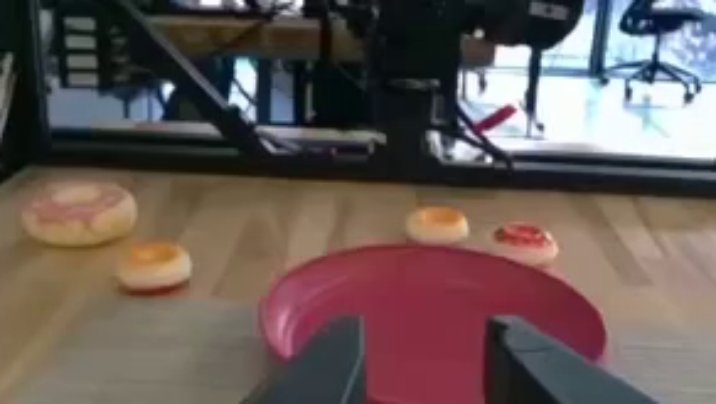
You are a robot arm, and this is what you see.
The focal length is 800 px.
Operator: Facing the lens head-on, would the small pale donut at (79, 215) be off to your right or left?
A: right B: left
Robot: A
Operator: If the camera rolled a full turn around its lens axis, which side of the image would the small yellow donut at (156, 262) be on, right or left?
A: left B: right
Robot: A
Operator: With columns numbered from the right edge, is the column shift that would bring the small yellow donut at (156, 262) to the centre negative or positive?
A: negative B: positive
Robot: A
